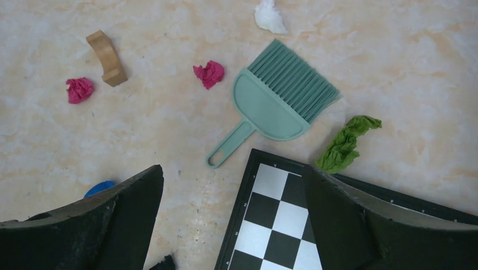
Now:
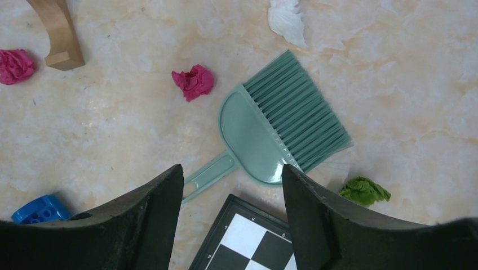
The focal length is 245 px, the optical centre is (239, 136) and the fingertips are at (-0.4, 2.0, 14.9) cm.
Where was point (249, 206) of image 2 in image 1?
[270, 155]
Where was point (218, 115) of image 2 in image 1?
[232, 94]
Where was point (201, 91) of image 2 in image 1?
[216, 77]
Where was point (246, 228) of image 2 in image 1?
[271, 174]
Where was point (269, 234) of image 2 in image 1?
[291, 175]
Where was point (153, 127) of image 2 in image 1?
[183, 114]
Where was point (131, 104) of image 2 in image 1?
[164, 100]
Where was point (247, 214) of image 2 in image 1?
[269, 162]
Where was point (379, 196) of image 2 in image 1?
[372, 124]
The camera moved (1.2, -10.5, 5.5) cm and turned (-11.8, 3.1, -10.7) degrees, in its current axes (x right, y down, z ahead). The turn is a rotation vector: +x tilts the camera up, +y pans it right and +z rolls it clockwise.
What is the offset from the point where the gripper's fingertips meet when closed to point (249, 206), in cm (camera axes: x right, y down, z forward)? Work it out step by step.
In image 1: (270, 155)
Lens distortion: small
Without the rotation = (270, 155) rotated by (11.8, -3.1, 10.7) degrees = (257, 109)
Shift in y = 109 - 206 = -97 px
Pixels from centre = 109 - 136 = -27 px
Depth = (focal length · move down - pixels from centre · move ahead) / shift = (245 · (-10.5) - (-27) · 5.5) / (-97) = (-2572.5 - (-148.5)) / (-97) = -2424 / (-97) = 25.0 cm
Right of the camera = (x - centre x) · depth / focal length = (249 - 239) · 25.0 / 245 = 1.0 cm
Down from the camera = (y - centre y) · depth / focal length = (206 - 136) · 25.0 / 245 = 7.1 cm
Offset = (right, down, depth) - fingertips = (1.0, 7.1, 25.0) - (-0.4, 2.0, 14.9) = (1.4, 5.1, 10.1) cm
Between the fingers? no
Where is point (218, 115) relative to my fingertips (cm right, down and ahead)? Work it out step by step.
In image 1: (232, 94)
Lens distortion: small
Without the rotation = (232, 94) rotated by (11.8, -3.1, 10.7) degrees = (231, 38)
Shift in y = 38 - 115 = -77 px
Pixels from centre = 38 - 136 = -98 px
Depth = (focal length · move down - pixels from centre · move ahead) / shift = (245 · (-10.5) - (-98) · 5.5) / (-77) = (-2572.5 - (-539)) / (-77) = -2033.5 / (-77) = 26.4 cm
Right of the camera = (x - centre x) · depth / focal length = (218 - 239) · 26.4 / 245 = -2.3 cm
Down from the camera = (y - centre y) · depth / focal length = (115 - 136) · 26.4 / 245 = -2.3 cm
Offset = (right, down, depth) - fingertips = (-2.3, -2.3, 26.4) - (-0.4, 2.0, 14.9) = (-1.9, -4.3, 11.5) cm
Between the fingers? no
